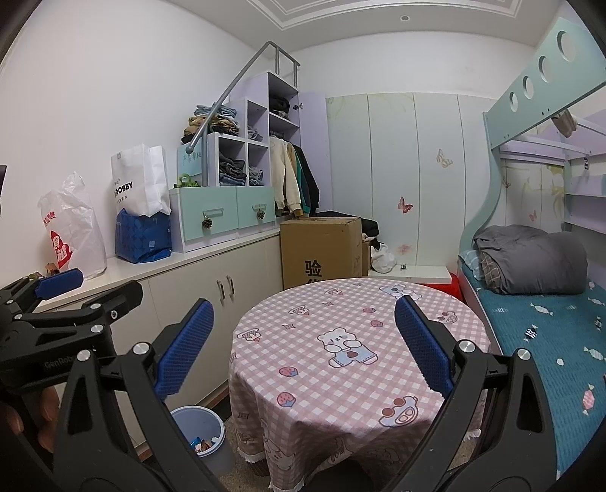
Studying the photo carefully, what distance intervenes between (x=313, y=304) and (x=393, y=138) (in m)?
1.630

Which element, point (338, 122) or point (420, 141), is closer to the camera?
point (420, 141)

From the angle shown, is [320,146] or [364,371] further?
[320,146]

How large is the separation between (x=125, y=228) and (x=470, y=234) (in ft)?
7.308

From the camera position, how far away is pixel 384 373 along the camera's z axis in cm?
31.8

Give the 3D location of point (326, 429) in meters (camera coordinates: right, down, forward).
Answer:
(0.029, 0.259, 0.226)

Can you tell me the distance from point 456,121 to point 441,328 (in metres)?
2.044

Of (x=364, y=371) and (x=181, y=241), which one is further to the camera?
(x=181, y=241)

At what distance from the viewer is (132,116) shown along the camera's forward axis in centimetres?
91.9

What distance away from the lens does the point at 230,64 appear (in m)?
1.543

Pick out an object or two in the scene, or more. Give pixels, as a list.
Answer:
- bunk bed [549, 322]

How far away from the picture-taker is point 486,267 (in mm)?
1079

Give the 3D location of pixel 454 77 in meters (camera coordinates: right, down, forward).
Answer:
(1.294, -1.346, 1.361)

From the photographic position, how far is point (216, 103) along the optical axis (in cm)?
111.0

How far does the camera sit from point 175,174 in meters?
1.254

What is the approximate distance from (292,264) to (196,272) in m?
0.673

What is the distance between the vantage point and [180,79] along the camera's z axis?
1.157 meters

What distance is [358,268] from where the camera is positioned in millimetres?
1473
